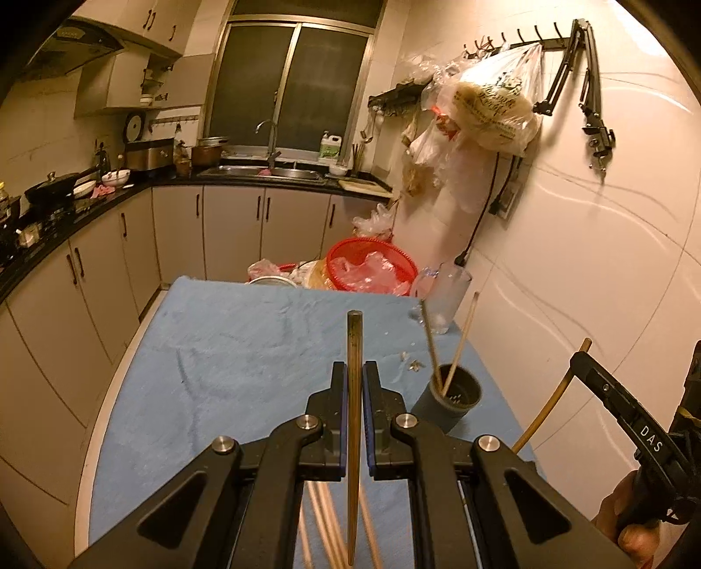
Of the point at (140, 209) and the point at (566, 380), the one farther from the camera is the point at (140, 209).
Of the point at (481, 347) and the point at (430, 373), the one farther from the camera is the point at (481, 347).
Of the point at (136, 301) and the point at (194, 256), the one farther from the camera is the point at (194, 256).
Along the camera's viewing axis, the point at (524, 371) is 52.9 cm out.
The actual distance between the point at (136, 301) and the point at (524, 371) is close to 177.6 cm.
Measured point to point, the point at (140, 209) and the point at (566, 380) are 171.2 cm apart.
